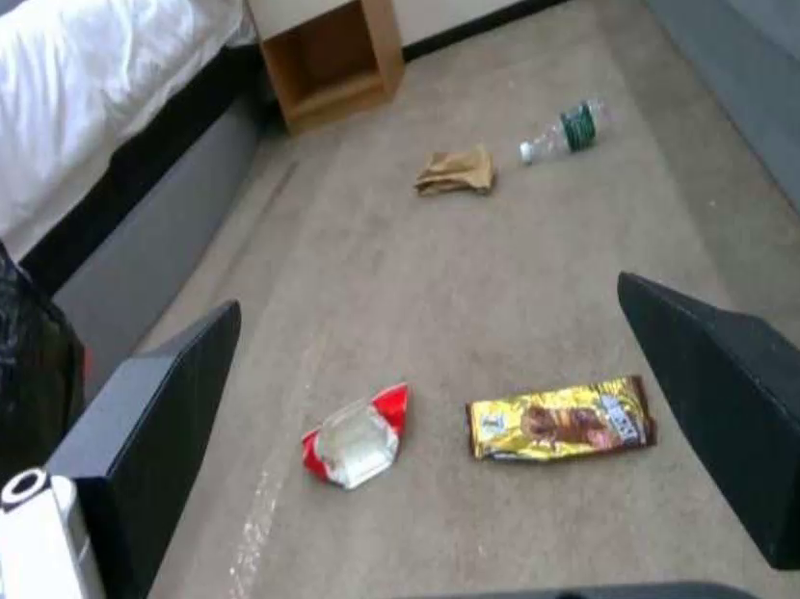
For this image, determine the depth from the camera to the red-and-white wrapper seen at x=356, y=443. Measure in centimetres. about 61.1 centimetres
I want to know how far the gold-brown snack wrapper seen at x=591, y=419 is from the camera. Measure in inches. about 21.2 inches
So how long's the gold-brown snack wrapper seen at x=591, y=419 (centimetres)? about 19.8 centimetres
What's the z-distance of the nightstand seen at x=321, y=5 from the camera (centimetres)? about 152.5 centimetres
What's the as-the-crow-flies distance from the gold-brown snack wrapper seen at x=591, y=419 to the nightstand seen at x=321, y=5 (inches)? about 51.5 inches
